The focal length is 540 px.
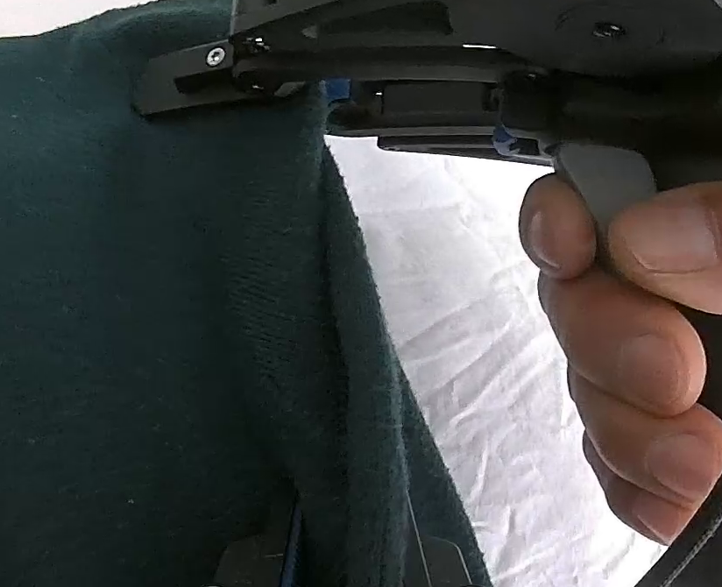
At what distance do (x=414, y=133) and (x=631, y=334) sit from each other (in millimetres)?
83

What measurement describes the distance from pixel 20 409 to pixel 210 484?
2.01 inches

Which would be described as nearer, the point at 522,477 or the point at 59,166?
the point at 59,166

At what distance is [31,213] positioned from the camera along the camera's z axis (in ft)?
0.418

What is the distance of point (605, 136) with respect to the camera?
0.097 m

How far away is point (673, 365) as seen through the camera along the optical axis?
0.087 m

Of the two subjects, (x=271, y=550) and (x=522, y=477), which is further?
(x=522, y=477)

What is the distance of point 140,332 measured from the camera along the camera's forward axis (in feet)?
0.407

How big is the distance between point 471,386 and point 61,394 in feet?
0.430

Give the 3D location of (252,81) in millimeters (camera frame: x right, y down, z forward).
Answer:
(-25, -51, 121)

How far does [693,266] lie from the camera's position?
0.087 metres

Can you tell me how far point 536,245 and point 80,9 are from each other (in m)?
0.235

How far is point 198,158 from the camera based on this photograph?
0.133 meters

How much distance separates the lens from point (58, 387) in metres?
0.115

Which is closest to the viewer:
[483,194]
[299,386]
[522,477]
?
[299,386]

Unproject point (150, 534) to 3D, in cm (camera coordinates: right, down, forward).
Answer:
(-4.6, 5.2, 10.4)

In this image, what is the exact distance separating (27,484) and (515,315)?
0.591ft

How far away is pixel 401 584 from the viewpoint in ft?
0.257

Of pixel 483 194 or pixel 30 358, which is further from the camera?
pixel 483 194

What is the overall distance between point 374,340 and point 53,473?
8.0 cm

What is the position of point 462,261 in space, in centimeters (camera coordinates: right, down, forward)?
(4.0, -1.3, 21.3)

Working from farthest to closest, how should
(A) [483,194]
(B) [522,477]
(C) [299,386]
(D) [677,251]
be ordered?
(A) [483,194] > (B) [522,477] > (C) [299,386] > (D) [677,251]

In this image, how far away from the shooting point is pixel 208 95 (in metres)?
0.128
